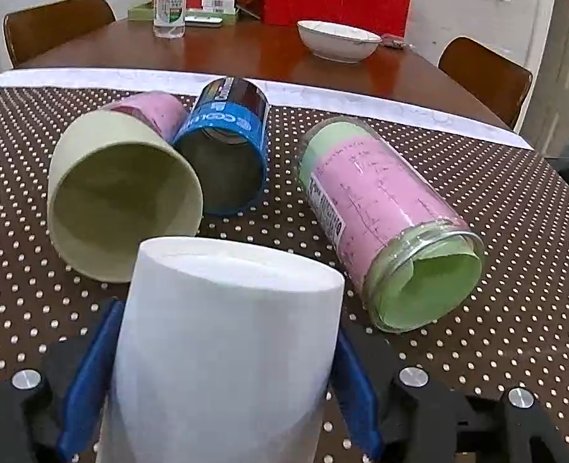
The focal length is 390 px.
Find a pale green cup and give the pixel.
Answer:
(120, 194)

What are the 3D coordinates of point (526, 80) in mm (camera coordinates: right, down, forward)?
(570, -321, 716)

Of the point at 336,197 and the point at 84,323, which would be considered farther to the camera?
the point at 336,197

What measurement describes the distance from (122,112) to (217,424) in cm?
21.7

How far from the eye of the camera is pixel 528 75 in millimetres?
722

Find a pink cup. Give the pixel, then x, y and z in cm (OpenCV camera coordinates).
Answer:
(155, 111), at (-8.7, -8.1, 24.6)

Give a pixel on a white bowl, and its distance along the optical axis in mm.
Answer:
(338, 38), 636 mm

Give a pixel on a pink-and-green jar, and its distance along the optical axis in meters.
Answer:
[392,219], 0.184 meters

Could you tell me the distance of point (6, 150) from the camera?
28.2 centimetres

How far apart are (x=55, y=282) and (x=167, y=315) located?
15.1 centimetres

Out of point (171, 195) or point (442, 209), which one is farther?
point (171, 195)

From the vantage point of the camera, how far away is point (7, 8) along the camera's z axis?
1014 mm

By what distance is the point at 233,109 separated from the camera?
0.814ft

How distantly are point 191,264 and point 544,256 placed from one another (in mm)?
321

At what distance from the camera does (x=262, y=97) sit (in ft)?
1.014

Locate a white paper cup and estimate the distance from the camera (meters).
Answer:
(218, 396), 0.076 meters

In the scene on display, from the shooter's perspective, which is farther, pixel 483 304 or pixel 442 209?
pixel 483 304

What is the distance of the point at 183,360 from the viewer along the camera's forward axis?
0.076 m

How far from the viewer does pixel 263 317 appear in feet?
0.255

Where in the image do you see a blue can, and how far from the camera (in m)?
(227, 156), 0.238 m

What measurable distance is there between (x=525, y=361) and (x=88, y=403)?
9.16 inches

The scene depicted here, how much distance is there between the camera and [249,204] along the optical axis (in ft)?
0.903

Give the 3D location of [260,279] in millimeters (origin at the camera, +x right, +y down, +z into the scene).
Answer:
(-5, 10, 81)
